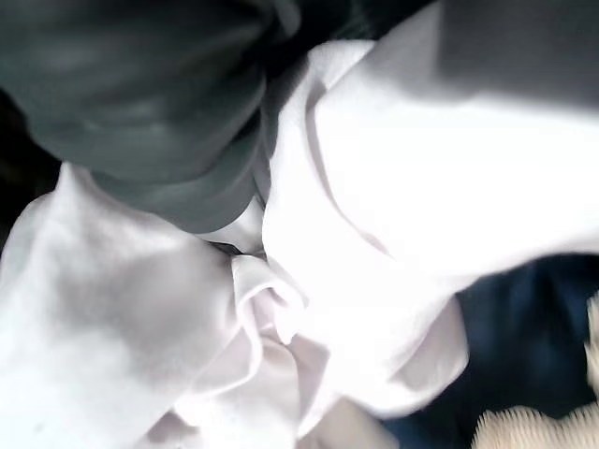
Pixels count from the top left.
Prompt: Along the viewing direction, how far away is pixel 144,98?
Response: 6.2 centimetres

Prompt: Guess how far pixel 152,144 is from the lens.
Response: 7.1 centimetres

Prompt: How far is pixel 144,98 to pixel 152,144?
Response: 1.2 centimetres

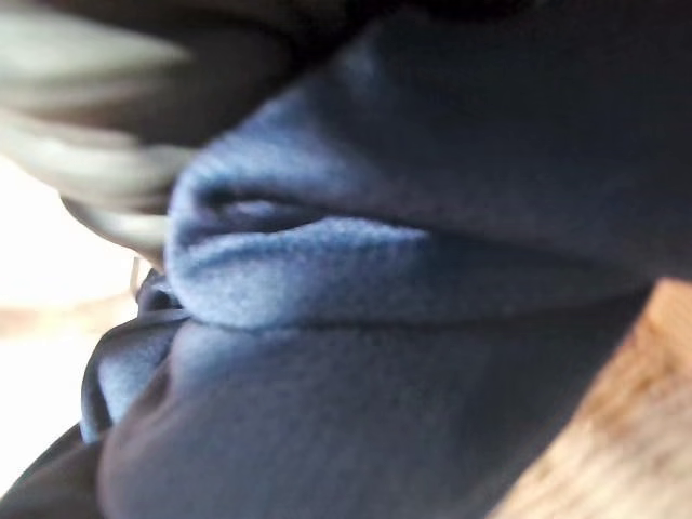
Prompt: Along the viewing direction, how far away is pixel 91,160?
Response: 8.1 centimetres

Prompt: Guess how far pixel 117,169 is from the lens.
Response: 8.2 centimetres

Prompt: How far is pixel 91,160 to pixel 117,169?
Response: 0.6 centimetres

